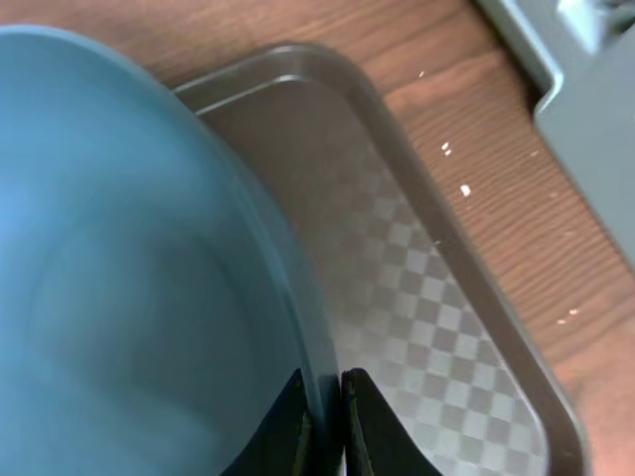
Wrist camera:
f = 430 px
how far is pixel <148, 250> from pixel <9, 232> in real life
5.2 centimeters.

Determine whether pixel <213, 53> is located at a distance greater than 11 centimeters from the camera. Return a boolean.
True

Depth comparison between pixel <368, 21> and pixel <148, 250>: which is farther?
Pixel <368, 21>.

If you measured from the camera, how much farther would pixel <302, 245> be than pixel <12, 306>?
8.7 centimeters.

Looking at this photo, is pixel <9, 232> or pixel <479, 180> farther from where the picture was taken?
Pixel <479, 180>.

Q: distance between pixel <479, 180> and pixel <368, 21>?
12.8 centimeters.

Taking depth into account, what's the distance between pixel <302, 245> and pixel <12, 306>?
13.3 centimeters.

